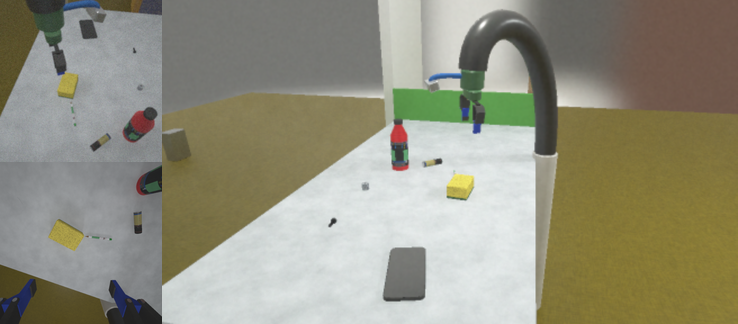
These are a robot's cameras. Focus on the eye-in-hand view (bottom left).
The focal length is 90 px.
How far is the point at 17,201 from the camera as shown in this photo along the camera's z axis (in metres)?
0.257

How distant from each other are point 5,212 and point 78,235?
23.5 cm

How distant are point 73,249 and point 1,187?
0.880 feet

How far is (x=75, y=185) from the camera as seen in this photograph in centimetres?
25.9

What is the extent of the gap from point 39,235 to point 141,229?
13.21 inches

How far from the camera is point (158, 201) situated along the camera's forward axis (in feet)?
0.986

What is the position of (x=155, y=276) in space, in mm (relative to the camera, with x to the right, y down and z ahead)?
(316, 144, 407)

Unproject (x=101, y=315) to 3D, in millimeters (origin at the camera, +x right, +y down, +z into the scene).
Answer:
(324, 1180, 1501)

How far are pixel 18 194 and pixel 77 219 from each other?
18.8 centimetres

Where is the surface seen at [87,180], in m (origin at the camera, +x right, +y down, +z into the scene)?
(0.017, -0.180, 0.259)

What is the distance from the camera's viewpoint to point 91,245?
0.328 meters

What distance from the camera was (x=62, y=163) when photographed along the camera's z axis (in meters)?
0.239

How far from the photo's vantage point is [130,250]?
0.351m

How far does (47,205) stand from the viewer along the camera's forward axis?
0.270 m

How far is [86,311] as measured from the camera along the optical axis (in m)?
1.438

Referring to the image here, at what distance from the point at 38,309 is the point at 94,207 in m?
1.692

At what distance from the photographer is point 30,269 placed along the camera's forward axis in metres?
0.336

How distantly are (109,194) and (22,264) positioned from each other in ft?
1.255
